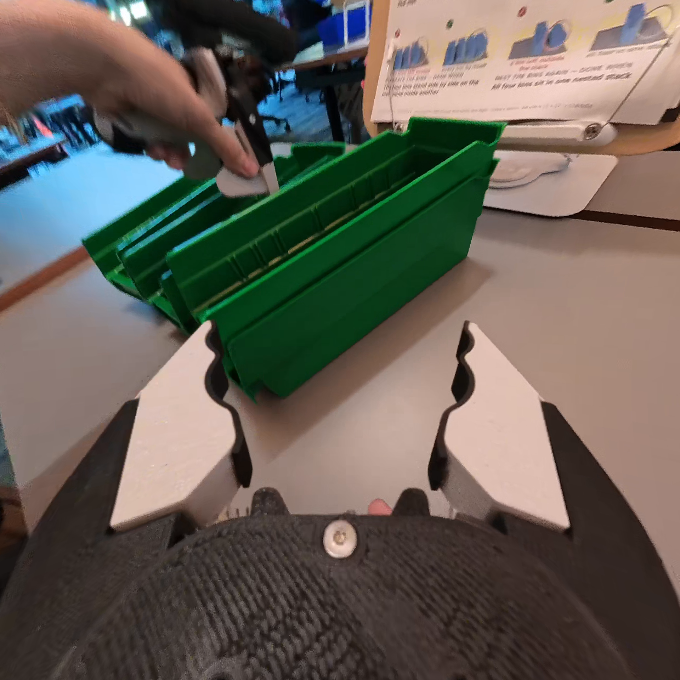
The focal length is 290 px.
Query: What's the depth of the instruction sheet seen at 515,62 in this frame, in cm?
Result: Close to 26.7 centimeters.
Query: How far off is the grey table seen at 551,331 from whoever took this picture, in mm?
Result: The camera is 251 millimeters from the grey table seen at 551,331.
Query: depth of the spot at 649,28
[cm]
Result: The depth is 21.4 centimeters.
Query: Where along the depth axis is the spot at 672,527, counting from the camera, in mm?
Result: The spot at 672,527 sits about 159 millimeters away.
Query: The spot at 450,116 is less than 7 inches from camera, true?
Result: Nope.
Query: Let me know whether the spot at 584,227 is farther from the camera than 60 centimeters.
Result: Nope.
